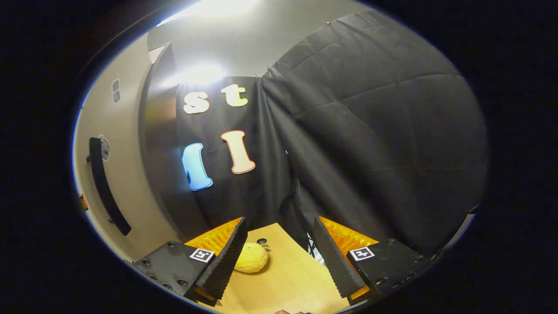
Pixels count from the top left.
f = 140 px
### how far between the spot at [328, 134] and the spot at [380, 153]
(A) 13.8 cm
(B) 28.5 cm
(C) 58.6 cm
(B) 28.5 cm

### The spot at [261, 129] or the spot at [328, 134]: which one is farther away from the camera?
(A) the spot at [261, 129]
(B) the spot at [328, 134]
(A) the spot at [261, 129]

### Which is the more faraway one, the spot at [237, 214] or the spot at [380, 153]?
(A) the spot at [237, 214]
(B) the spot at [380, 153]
(A) the spot at [237, 214]

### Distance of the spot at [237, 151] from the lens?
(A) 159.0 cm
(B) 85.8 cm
(B) 85.8 cm

